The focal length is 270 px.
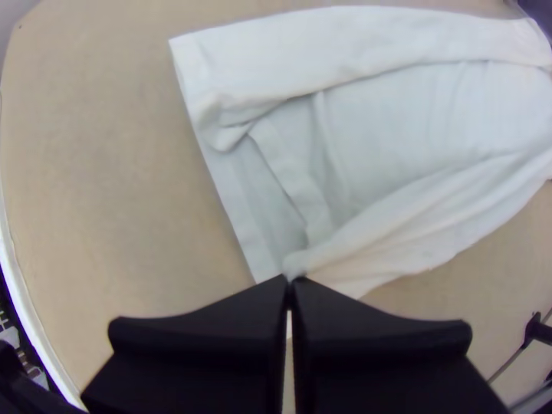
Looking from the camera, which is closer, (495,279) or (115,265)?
(115,265)

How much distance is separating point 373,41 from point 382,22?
0.036 meters

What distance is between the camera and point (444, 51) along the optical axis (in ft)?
0.734

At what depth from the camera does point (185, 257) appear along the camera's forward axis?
0.194m

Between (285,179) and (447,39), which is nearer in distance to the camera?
(285,179)

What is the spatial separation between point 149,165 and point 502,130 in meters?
0.389

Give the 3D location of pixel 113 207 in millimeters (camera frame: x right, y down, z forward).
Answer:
(-134, 0, 188)

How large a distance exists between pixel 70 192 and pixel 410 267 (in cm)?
30.7

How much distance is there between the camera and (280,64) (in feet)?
0.620

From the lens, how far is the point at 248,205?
0.197 metres

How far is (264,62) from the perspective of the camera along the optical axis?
188 mm

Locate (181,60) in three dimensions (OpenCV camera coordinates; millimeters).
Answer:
(-77, -118, 179)

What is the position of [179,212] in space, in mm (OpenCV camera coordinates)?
(-75, 4, 194)

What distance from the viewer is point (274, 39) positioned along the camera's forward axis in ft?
0.634

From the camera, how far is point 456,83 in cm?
22.3

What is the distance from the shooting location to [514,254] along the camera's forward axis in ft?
0.749

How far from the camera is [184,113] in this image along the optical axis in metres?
0.196

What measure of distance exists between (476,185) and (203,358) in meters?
0.274

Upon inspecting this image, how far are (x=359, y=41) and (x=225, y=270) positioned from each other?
23.9 cm

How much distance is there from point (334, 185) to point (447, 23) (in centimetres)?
28.8
